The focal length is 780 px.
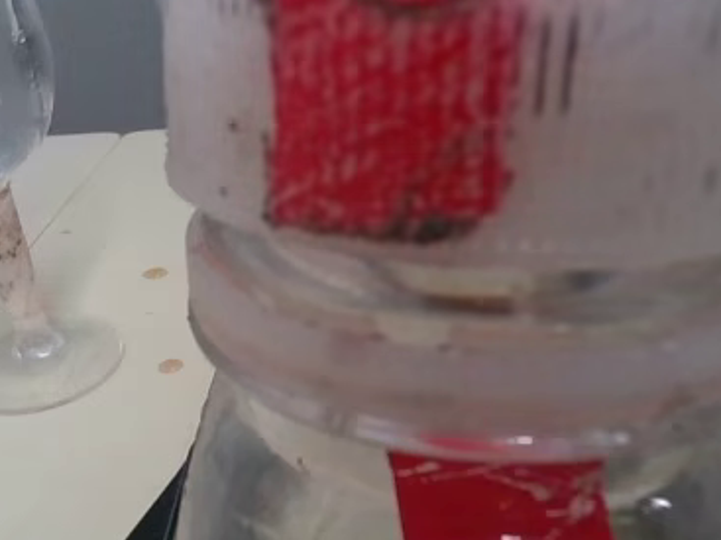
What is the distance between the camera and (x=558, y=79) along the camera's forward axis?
0.239 feet

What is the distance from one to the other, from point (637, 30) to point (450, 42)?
18 mm

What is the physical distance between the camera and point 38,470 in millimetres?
285

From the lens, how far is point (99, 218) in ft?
1.608

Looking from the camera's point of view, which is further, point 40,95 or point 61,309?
point 61,309

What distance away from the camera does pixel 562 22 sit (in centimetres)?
7.1

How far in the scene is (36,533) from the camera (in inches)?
10.12

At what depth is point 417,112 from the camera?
0.276 feet

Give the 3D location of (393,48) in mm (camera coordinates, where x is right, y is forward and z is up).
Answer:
(3, 82, 22)

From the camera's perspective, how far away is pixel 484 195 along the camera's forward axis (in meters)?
0.087

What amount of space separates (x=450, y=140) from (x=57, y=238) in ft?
1.402

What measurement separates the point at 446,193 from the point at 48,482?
0.244 metres

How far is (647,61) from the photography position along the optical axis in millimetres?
78

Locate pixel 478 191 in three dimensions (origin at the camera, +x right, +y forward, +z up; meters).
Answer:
(0.013, 0.087, 0.008)

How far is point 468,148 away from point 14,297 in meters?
0.299

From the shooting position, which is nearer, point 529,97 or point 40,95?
point 529,97

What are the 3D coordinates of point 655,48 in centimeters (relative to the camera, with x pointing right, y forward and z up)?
(2.9, 7.8, 2.2)

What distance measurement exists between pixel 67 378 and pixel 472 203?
0.951 feet

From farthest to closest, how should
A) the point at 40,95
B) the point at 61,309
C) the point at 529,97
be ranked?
the point at 61,309, the point at 40,95, the point at 529,97

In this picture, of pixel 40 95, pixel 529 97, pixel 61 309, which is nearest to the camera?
pixel 529 97

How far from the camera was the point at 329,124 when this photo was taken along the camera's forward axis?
0.086m
